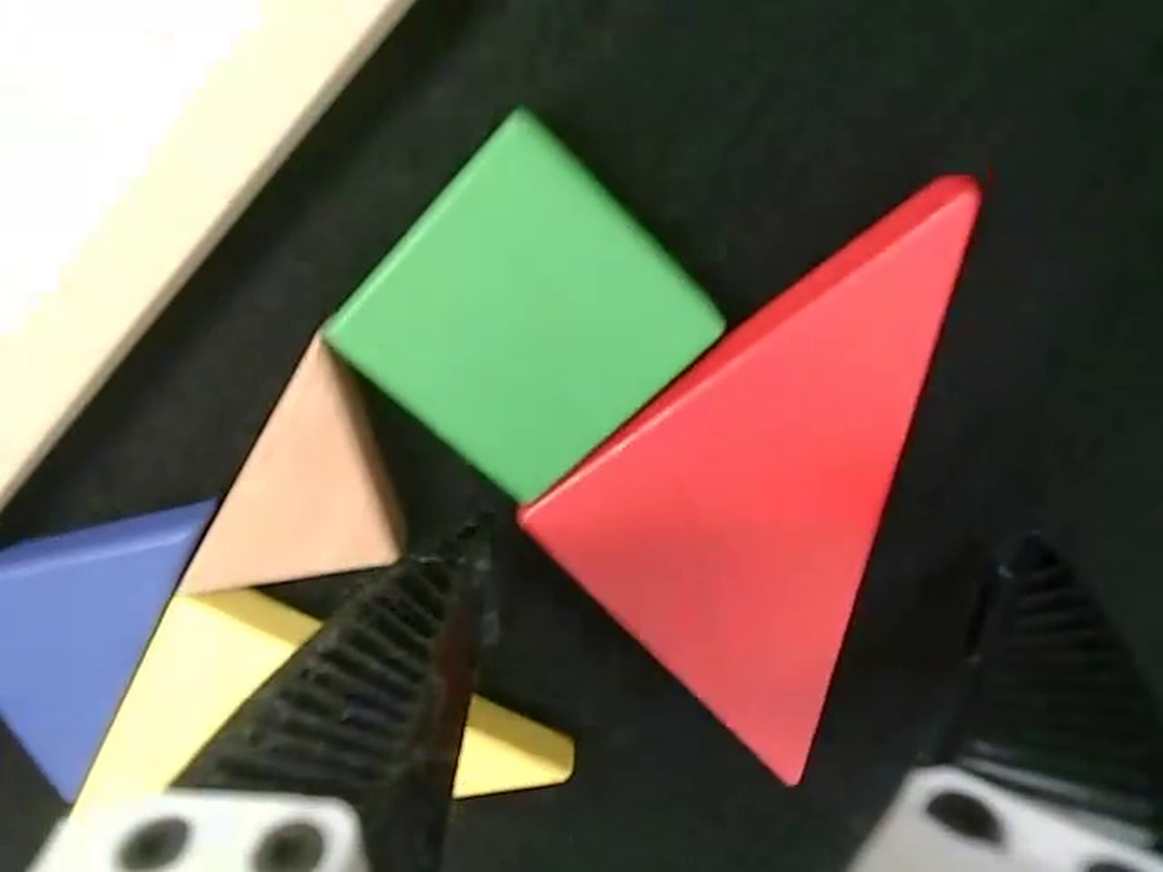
Query: I'm curious how wide the green square is. No need to be exact.
Result: 4 centimetres.
Query: Tell me the distance from the viewpoint to the tan triangle near 298,480. No need to be exact.
Result: 12 centimetres.
Query: In this picture, how far from the camera is the red triangle near 771,455? No need to be exact.
Result: 12 centimetres.
